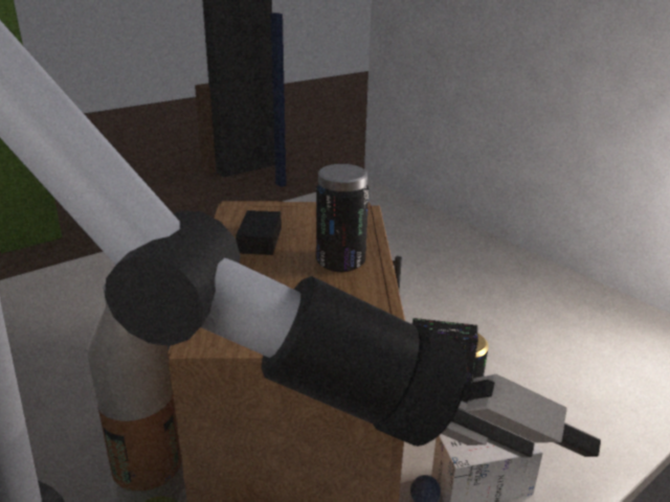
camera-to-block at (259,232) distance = 31.9in
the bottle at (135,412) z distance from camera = 28.8in
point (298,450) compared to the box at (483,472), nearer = point (298,450)
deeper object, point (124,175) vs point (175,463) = point (175,463)
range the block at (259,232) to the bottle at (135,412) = 10.3in
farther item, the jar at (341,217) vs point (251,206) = point (251,206)
